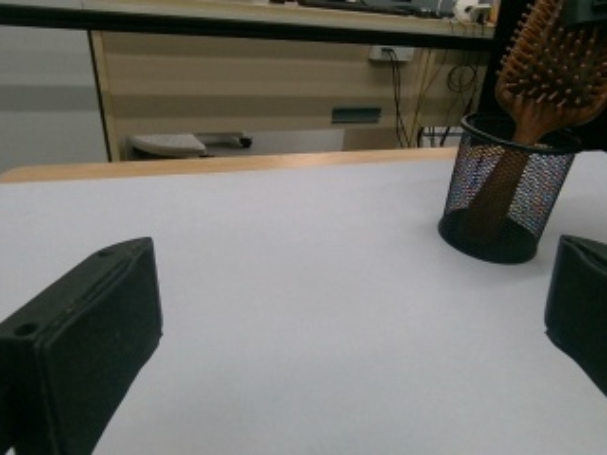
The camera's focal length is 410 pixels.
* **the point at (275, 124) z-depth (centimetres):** 154.8
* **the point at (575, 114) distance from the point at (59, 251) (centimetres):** 39.5
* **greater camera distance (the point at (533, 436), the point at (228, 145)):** point at (228, 145)
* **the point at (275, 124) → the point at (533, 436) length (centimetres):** 145.6
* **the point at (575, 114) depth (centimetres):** 31.0
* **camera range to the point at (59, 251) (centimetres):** 29.2
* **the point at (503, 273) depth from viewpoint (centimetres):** 31.4
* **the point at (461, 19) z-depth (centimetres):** 165.2
